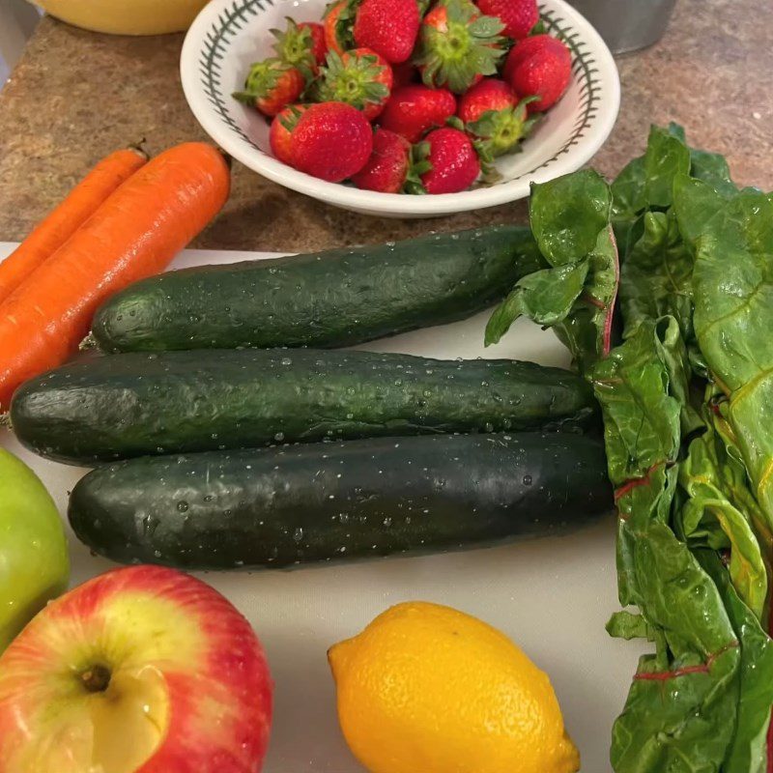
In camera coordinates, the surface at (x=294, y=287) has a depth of 17.7 inches.
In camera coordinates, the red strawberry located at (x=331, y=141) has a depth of 18.9 inches.
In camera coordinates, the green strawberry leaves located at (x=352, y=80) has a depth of 19.7 inches.
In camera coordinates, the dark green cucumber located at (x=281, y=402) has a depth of 16.6 inches.
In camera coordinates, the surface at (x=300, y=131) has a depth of 19.0 inches.
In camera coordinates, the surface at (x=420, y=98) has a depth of 20.3 inches.
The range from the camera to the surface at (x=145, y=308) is 17.3 inches.
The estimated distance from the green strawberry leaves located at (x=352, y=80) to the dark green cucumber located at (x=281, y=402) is 6.5 inches.
